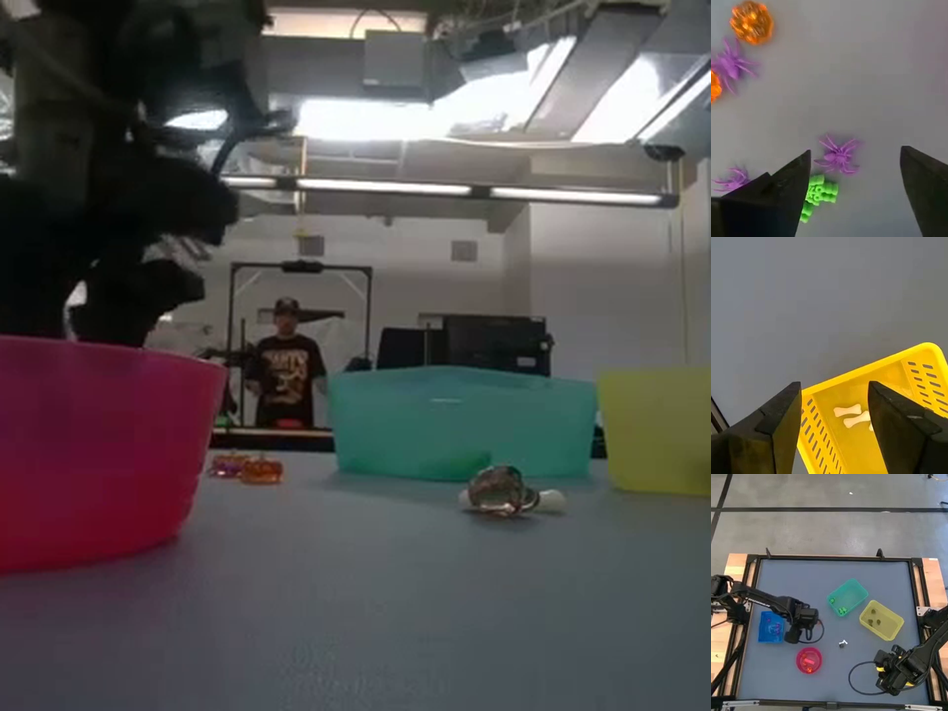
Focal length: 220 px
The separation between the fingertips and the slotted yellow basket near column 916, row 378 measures 10.3 centimetres.
